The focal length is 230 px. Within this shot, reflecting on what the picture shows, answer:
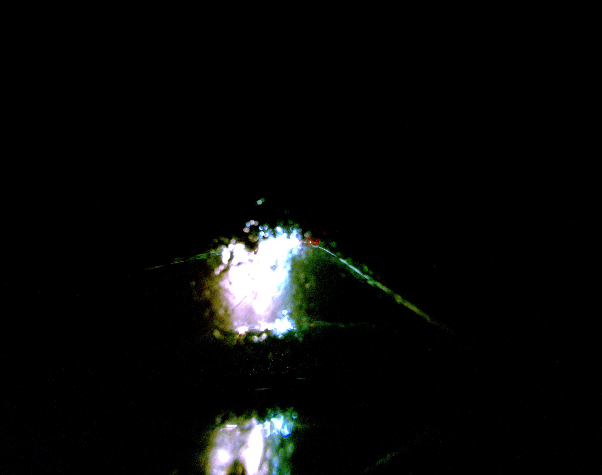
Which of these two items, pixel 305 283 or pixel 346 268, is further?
pixel 346 268

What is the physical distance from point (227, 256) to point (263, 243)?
186 inches

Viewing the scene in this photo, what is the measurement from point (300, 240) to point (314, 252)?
6.90ft

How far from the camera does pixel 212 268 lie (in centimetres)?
1200

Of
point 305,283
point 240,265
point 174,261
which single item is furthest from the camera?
point 240,265

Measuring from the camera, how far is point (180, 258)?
34.3ft

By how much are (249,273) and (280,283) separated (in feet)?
23.1

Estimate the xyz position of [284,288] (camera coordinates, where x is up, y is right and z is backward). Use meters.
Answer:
(-1.54, -0.61, -6.75)

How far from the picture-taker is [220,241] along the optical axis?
1379cm

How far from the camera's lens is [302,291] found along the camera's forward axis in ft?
21.8

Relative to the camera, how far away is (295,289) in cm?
680

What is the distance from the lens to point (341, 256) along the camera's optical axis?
15.5m

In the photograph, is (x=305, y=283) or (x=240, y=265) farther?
(x=240, y=265)

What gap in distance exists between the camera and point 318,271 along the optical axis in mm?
10134

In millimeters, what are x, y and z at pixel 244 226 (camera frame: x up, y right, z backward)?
(1874, -11300, -42209)

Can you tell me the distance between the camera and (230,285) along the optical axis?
7.46m

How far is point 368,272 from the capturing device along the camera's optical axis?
8.67 metres

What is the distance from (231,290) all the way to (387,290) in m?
4.52

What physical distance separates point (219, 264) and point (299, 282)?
7.94 metres

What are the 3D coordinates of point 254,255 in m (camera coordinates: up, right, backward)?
(-1.25, -3.22, -14.37)

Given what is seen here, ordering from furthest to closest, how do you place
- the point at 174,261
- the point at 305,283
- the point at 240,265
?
1. the point at 240,265
2. the point at 174,261
3. the point at 305,283

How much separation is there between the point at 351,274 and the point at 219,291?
5.19 metres
